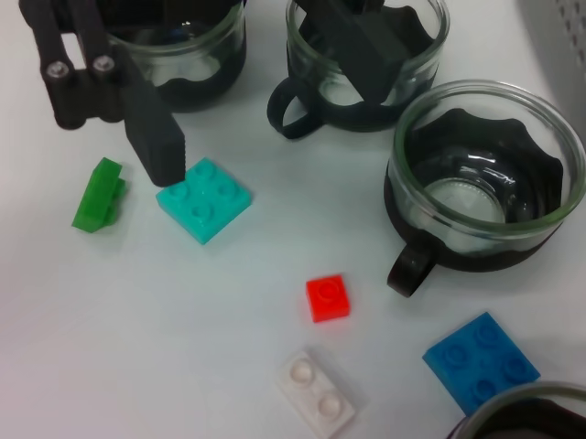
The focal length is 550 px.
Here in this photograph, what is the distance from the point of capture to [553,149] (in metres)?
0.23

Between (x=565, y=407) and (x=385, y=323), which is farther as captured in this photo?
(x=385, y=323)

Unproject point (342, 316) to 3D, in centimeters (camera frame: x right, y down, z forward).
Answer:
(1.9, 4.0, 23.3)

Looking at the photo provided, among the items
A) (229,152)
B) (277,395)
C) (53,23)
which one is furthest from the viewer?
(229,152)

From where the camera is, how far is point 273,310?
0.23 meters

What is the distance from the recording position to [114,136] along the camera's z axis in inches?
11.21

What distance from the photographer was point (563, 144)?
228mm

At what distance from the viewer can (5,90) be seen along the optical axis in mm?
302

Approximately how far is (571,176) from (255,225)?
0.440ft

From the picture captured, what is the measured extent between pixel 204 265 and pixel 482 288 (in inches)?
4.76

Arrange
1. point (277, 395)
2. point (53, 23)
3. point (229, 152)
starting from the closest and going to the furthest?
point (53, 23), point (277, 395), point (229, 152)

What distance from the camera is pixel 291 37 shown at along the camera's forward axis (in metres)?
0.25

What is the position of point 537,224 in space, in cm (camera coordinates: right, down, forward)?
(8.6, 0.1, 20.2)

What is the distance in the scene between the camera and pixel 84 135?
0.28 metres

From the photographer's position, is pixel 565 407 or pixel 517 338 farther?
pixel 517 338

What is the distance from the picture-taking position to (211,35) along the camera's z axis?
0.830 feet

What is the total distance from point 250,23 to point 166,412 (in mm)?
220

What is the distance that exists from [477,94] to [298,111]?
0.301ft

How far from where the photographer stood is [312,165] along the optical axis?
273 mm

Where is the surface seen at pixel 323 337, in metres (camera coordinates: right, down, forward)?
(0.010, 0.047, 0.229)

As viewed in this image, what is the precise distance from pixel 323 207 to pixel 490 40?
14.3 centimetres

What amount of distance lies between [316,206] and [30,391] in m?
0.14
